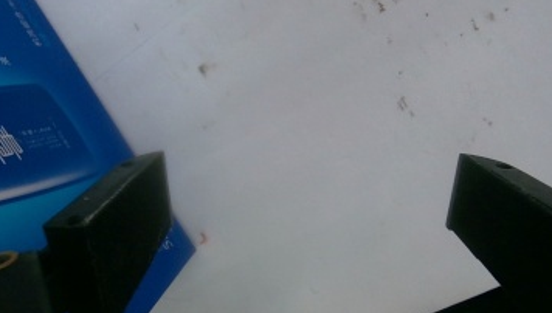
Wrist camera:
* **the blue box at pixel (17, 141) distance from lens:** 17.9 centimeters
* **pixel (515, 157) distance to camera:** 23.4 centimeters
* **closest between pixel (455, 144) and pixel (276, 242):** pixel (455, 144)
* **more distant: pixel (402, 73) or pixel (231, 196):** pixel (231, 196)
